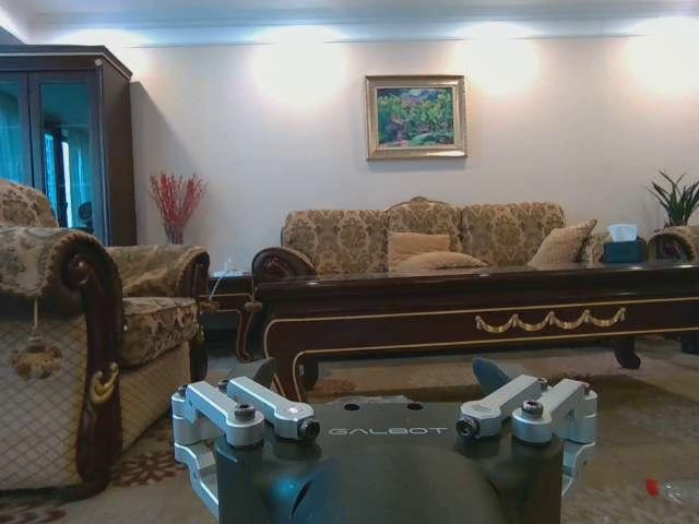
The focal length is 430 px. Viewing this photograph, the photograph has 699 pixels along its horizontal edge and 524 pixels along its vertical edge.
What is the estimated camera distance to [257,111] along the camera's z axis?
134.33 inches

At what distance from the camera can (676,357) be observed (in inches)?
88.86

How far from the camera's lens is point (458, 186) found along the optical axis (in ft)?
11.501

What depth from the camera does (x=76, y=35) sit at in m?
3.327

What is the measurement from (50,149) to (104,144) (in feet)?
1.245

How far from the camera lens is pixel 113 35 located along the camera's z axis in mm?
3344

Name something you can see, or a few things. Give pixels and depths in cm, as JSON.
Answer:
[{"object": "framed painting", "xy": [415, 116], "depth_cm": 347.2}]

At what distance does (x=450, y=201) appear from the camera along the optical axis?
137.86 inches

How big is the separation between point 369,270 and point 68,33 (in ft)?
9.834

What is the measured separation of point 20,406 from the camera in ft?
3.416

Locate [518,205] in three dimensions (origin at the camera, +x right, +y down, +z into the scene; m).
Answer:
(1.223, -0.492, 3.255)

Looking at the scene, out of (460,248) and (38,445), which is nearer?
(38,445)

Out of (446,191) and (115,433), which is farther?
(446,191)

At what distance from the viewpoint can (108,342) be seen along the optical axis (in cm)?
116.7

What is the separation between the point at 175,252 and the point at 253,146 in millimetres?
1747

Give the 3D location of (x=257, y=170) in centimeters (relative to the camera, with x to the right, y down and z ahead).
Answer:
(-77.6, -79.2, 341.0)

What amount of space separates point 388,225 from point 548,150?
1536 mm
